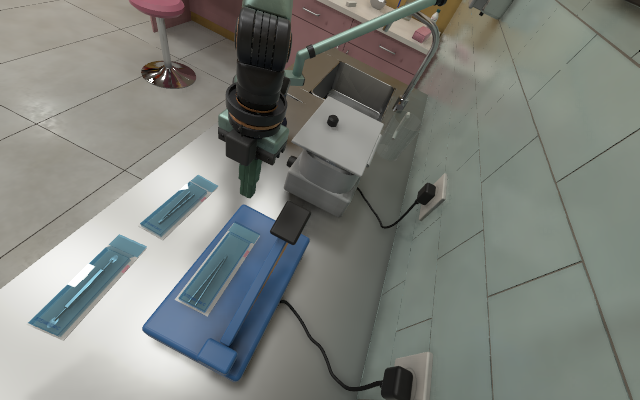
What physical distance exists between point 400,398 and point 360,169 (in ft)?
1.28

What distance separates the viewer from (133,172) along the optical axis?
1.54m

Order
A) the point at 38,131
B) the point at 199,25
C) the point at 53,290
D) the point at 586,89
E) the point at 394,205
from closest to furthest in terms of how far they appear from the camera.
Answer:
1. the point at 586,89
2. the point at 53,290
3. the point at 394,205
4. the point at 38,131
5. the point at 199,25

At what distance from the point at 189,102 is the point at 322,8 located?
3.950 ft

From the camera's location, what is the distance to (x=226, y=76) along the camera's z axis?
2.36 m

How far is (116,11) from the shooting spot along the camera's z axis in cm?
247.6

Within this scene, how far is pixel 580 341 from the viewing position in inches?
7.26

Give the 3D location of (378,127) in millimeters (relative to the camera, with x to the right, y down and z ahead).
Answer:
(152, -188, 671)

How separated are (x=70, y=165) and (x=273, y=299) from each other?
5.546ft

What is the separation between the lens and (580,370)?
176 millimetres

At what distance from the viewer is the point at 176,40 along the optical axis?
2.48 meters

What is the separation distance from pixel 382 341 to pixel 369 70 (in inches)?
47.22

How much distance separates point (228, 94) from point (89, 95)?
2.18m

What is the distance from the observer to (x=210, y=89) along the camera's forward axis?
219.0cm

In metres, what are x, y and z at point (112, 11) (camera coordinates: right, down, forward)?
(-1.971, -1.791, 2.457)

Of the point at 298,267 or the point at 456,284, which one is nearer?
the point at 456,284

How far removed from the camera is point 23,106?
158.9 cm

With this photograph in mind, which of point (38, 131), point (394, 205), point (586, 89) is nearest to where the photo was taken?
point (586, 89)

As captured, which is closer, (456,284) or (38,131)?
(456,284)

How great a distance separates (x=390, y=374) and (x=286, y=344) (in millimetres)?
211

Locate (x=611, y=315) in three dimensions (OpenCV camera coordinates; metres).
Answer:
(0.197, 0.078, 0.175)

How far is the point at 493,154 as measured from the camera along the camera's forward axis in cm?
42.2

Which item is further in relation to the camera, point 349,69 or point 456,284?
point 349,69
